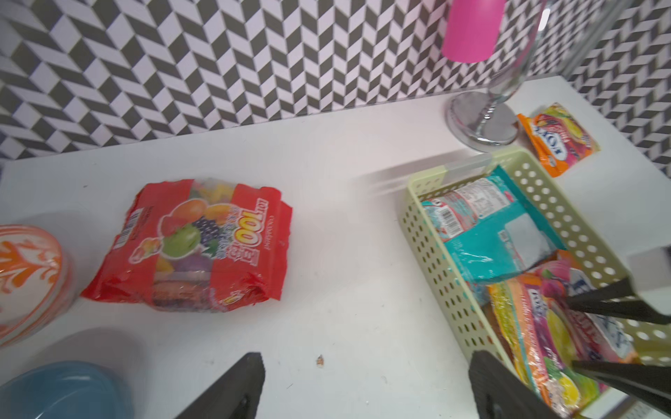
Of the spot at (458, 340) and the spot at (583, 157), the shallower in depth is the spot at (458, 340).
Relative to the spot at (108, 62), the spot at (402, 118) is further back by 19.3 centimetres.
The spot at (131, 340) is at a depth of 25.8 centimetres.
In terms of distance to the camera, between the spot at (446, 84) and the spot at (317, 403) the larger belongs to the spot at (446, 84).
